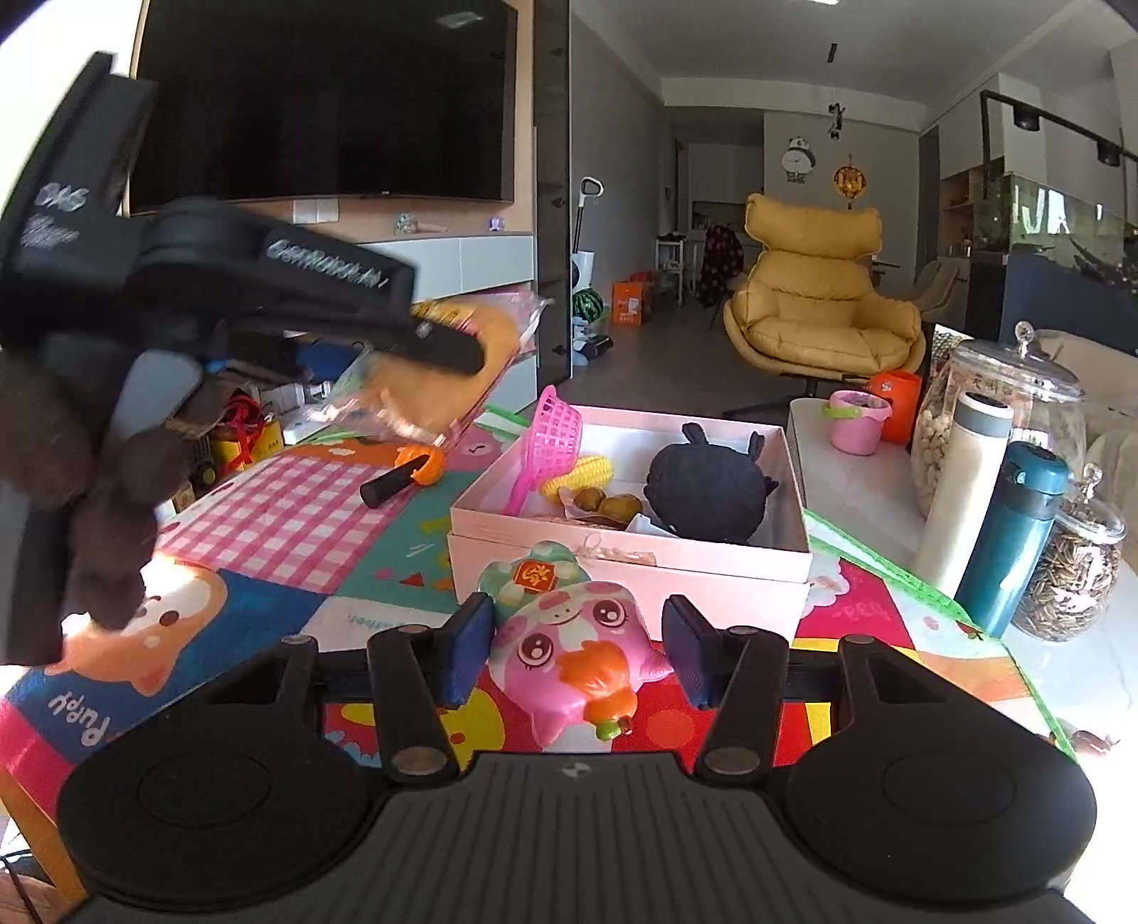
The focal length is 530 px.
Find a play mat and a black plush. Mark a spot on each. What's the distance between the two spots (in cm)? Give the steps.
Play mat: pixel (286, 497), depth ≈ 43.2 cm
Black plush: pixel (700, 490), depth ≈ 34.4 cm
Difference in the image plane ≈ 34.5 cm
Depth difference = 43.2 − 34.4 = 8.8 cm
Total distance = √(difference in the image plane² + depth difference²) = √(34.5² + 8.8²) = 35.6 cm
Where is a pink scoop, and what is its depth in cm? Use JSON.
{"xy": [549, 439], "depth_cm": 38.3}
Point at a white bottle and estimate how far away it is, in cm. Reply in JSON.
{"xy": [966, 490], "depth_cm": 42.2}
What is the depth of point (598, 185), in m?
2.760
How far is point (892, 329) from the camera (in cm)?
163.2
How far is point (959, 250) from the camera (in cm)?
330.4
